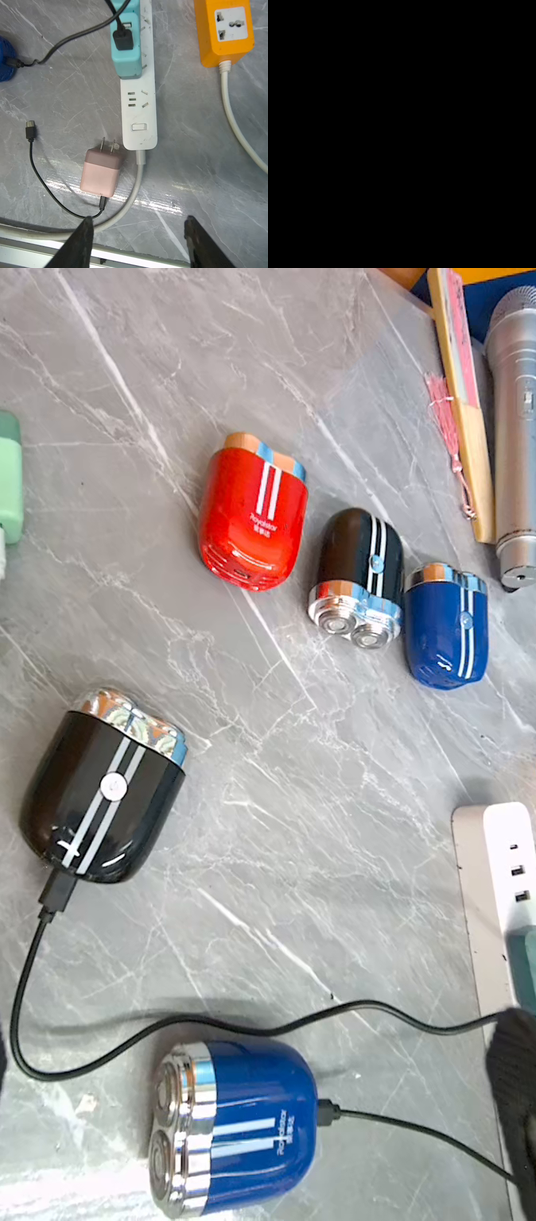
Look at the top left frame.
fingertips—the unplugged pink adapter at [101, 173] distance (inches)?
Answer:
Estimated at 3.7 inches.
